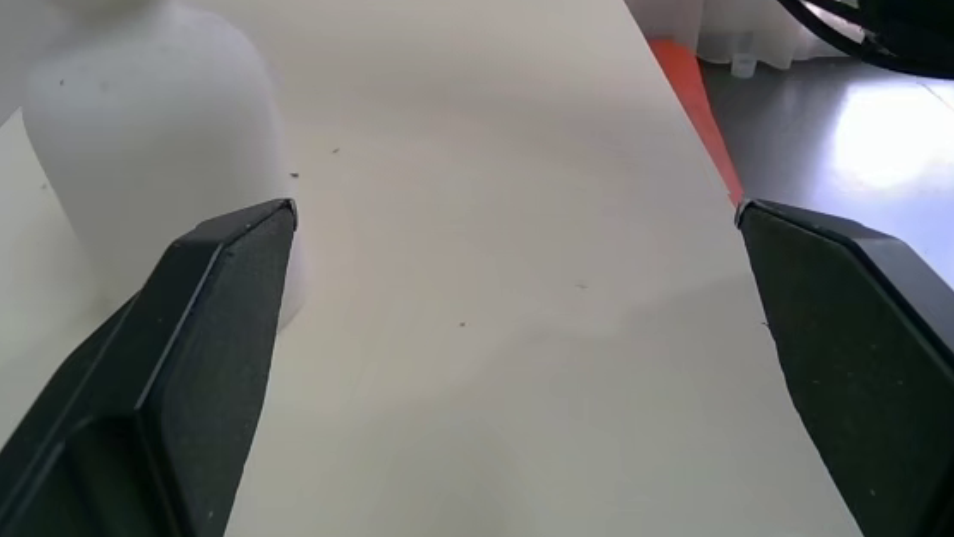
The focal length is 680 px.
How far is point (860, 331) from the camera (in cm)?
7.4
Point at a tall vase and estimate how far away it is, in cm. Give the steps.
Location: (150, 115)
Endpoints: (35, 152), (249, 41)
Size in pixels = sqrt((249 - 35)**2 + (152 - 41)**2) = 241 px
Physical size ~ 7.4 cm
Distance from the camera = focal length * physical size / size in pixels = 680 * 7.4 / 241 = 20.9 cm
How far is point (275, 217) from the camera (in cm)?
9.6
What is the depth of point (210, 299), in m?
0.072
